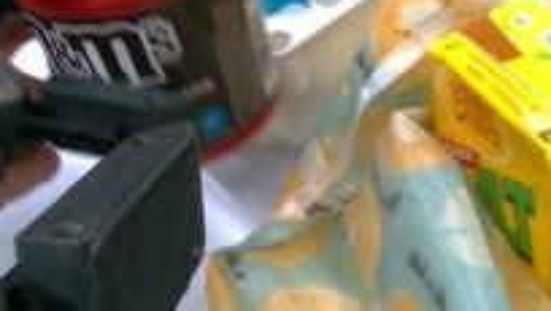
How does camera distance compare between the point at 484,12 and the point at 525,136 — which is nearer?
the point at 525,136

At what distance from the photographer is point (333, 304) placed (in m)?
0.230

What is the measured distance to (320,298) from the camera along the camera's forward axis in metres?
0.232

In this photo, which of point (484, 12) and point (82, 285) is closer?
point (82, 285)

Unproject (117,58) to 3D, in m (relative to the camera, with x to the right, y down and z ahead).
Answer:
(-0.040, -0.025, 0.158)

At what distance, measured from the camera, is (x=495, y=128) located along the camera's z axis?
0.505 ft

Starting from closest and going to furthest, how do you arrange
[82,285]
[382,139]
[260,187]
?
[82,285], [382,139], [260,187]

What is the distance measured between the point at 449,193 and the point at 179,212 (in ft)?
0.297

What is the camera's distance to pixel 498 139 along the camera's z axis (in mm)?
156

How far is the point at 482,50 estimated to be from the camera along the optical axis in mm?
166

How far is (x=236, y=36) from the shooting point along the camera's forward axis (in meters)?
0.166

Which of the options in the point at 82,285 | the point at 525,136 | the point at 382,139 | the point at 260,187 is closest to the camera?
the point at 82,285

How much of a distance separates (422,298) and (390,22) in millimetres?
101

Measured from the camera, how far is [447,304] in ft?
0.462

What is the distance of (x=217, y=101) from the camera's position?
0.173m

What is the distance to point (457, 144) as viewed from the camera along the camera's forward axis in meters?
0.184

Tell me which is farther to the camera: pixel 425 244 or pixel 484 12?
pixel 484 12

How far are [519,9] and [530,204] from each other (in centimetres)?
6.4

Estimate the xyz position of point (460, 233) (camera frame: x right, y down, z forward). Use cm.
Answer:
(4.6, 2.0, 14.3)

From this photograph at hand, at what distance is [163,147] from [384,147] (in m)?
0.116

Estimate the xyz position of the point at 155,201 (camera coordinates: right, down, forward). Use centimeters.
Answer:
(-1.5, 0.6, 8.1)

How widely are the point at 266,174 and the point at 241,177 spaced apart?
0.013 metres

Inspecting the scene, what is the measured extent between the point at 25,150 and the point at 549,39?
5.94 inches
